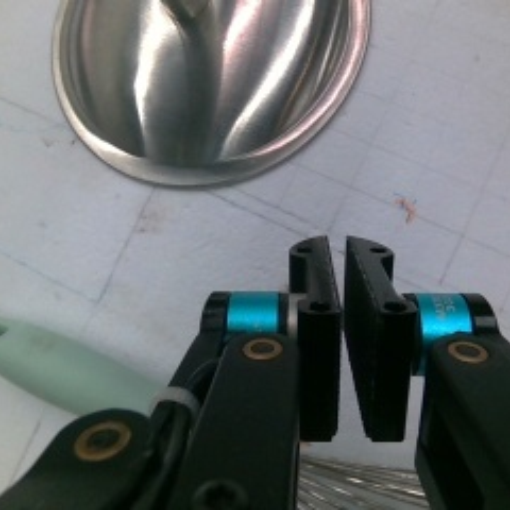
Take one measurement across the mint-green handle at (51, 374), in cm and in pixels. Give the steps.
Actual size ≈ 2.5 cm
Opposite edges: (40, 398), (70, 339)
Size in the image = sqrt((70 - 40)^2 + (398 - 339)^2) = 66 px
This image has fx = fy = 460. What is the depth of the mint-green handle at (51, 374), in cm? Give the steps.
Distance = focal length * actual size / size in the image = 460 * 2.5 / 66 = 17.4 cm
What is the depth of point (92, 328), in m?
0.196
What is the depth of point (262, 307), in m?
0.083
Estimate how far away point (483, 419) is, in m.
0.054
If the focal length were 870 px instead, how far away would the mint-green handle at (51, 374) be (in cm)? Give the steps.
Distance = focal length * actual size / size in the image = 870 * 2.5 / 66 = 33.0 cm
